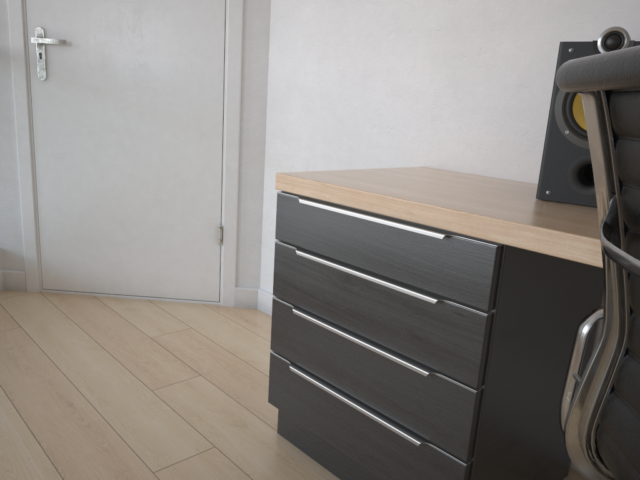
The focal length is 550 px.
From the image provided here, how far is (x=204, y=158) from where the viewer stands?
7.87 feet

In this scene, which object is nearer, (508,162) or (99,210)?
(508,162)

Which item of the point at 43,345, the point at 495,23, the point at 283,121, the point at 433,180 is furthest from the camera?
the point at 283,121

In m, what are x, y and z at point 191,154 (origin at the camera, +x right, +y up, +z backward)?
(-0.56, 0.37, -2.40)

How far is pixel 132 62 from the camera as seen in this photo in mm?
2316

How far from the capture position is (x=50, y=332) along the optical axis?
2156 mm

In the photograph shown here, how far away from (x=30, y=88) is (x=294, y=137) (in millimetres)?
1163

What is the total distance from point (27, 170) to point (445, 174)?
6.07ft

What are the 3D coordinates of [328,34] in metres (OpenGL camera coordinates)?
(0.03, 0.75, -2.02)

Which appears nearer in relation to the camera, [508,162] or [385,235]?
[385,235]

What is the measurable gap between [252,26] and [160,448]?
1.63m

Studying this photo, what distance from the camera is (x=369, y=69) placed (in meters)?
1.90

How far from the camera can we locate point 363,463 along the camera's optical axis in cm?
127

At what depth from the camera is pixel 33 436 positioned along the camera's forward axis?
150 centimetres

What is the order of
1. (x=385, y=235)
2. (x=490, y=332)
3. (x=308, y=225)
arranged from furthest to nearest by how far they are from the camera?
(x=308, y=225) → (x=385, y=235) → (x=490, y=332)

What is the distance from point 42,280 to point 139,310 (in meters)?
0.53

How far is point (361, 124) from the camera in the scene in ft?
6.42

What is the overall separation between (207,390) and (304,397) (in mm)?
514

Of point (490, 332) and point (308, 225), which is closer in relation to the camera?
point (490, 332)

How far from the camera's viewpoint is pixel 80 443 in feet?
4.88

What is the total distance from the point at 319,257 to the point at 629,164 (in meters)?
0.76

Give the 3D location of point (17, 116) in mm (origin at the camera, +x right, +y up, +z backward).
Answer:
(-1301, 530, -2381)

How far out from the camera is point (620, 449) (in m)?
0.71
